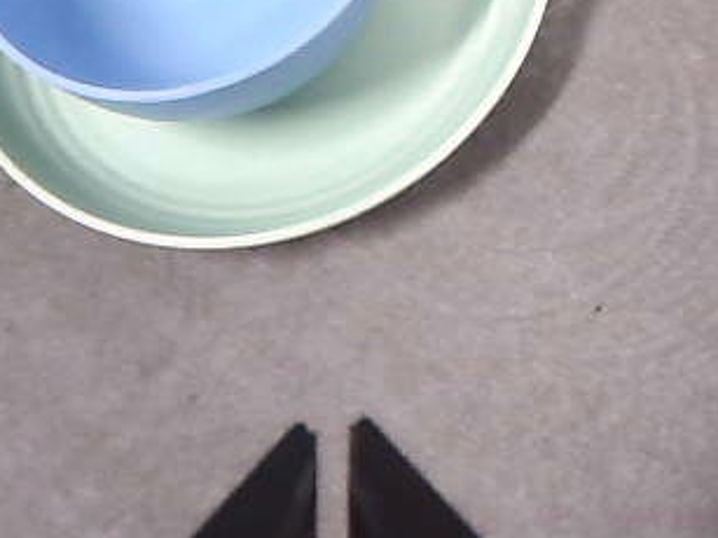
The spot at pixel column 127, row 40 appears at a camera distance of 34.0cm.
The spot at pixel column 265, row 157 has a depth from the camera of 32.6cm.
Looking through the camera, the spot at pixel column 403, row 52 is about 33.2cm away.
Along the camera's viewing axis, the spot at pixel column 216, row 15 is 34.2cm out.
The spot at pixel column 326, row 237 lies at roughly 32.3cm from the camera.
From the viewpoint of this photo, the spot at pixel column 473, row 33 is 33.0cm away.
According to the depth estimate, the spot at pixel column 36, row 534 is 31.1cm from the camera.
